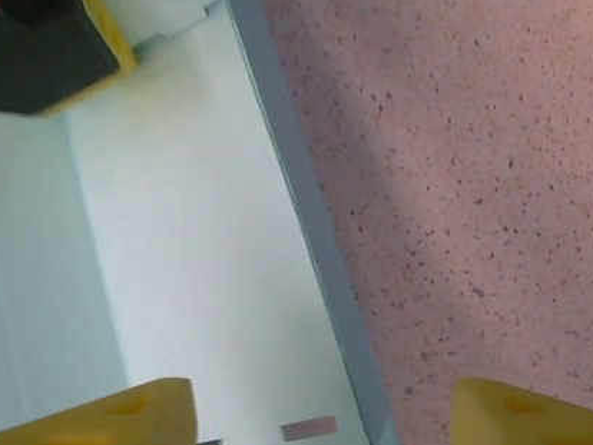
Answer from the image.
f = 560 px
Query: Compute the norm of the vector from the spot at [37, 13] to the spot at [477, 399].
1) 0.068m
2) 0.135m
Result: 2
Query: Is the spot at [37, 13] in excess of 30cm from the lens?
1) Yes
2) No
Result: 2
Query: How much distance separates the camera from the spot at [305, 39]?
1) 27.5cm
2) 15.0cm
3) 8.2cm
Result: 1
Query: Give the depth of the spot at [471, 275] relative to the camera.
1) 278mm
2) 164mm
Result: 1
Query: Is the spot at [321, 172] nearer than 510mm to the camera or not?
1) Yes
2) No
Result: 1
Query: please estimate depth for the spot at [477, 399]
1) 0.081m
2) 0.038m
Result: 1
